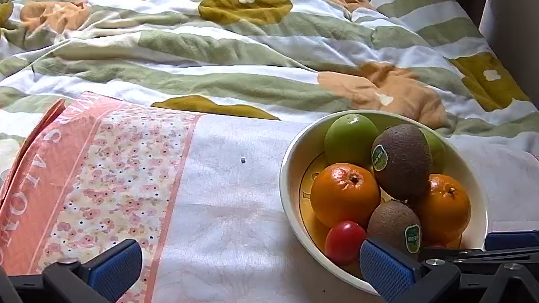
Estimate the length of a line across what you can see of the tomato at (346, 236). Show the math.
True size ≈ 3.3 cm
Edges: (336, 263), (352, 221)
Apparent size = √((352 - 336)² + (263 - 221)²) = 45 px
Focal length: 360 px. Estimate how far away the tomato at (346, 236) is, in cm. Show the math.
Depth = focal length × true size / apparent size = 360 × 3.3 / 45 = 26.4 cm
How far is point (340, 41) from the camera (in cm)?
79.0
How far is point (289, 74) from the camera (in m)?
0.72
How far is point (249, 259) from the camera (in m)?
0.28
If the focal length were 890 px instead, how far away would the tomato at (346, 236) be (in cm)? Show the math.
Depth = focal length × true size / apparent size = 890 × 3.3 / 45 = 65.3 cm
